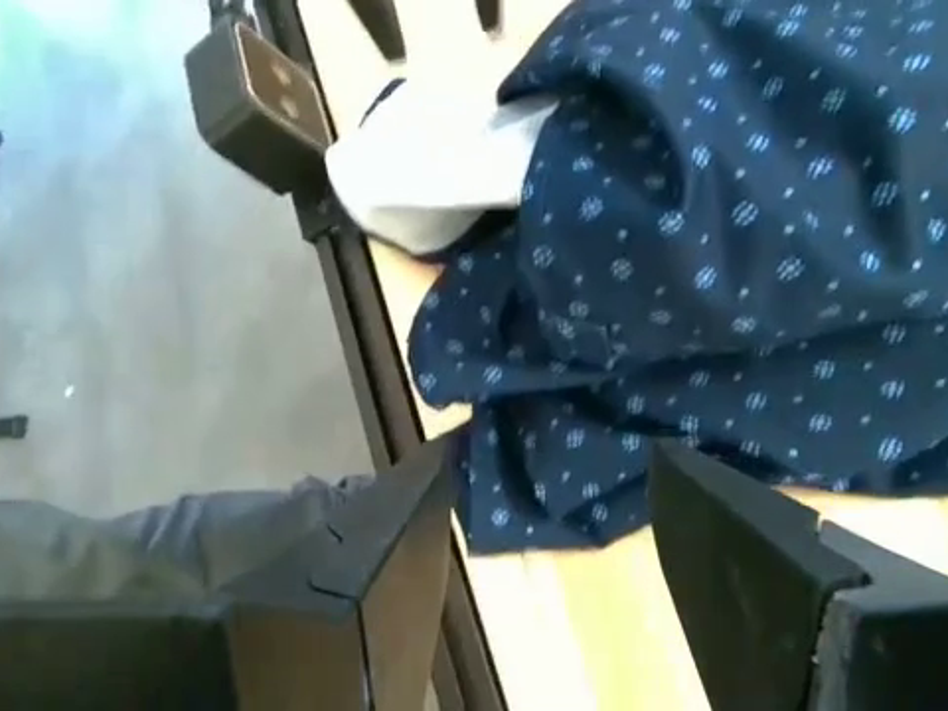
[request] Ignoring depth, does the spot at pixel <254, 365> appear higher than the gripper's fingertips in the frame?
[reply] Yes.
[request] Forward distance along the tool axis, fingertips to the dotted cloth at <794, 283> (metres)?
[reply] Roughly 0.034 m ahead of the tips.
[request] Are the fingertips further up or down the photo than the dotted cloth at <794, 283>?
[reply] In the photo, the fingertips appear further down.
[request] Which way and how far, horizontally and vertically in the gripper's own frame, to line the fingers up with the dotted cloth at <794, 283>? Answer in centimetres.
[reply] It's 5.2 cm to the right and 2.4 cm up.
